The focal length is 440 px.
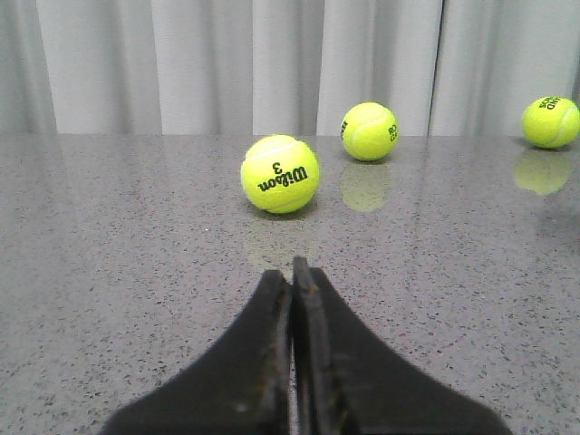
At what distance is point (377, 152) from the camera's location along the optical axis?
522 millimetres

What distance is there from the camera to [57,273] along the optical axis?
1.026 feet

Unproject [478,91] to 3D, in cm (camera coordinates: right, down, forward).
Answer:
(27.2, -15.4, 64.9)

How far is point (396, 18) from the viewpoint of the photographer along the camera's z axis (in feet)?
2.005

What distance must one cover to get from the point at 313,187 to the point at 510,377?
211mm

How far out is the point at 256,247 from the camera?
34.3 centimetres

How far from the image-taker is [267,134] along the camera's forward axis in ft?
2.204

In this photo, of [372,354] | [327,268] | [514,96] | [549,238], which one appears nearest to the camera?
[372,354]

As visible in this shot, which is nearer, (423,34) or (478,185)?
(478,185)

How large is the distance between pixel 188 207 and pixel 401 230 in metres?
0.196

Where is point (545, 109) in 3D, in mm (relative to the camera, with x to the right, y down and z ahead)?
(320, -111, 563)

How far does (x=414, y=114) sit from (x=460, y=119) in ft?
0.227

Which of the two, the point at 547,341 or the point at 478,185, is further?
the point at 478,185

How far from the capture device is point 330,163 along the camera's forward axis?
21.30 inches

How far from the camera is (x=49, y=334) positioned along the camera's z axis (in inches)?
9.91

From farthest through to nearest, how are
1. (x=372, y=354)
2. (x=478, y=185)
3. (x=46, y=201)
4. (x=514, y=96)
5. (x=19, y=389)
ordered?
(x=514, y=96) > (x=478, y=185) > (x=46, y=201) > (x=19, y=389) > (x=372, y=354)

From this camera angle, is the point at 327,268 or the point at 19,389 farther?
the point at 327,268

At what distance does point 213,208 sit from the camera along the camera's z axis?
41.4 cm

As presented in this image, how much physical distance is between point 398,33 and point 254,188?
373mm

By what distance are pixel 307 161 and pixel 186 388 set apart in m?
0.321

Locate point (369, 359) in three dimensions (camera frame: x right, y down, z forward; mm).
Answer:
(13, 27, 74)

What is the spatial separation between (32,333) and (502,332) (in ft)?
0.865

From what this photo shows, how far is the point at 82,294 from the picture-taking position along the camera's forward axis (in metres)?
0.288
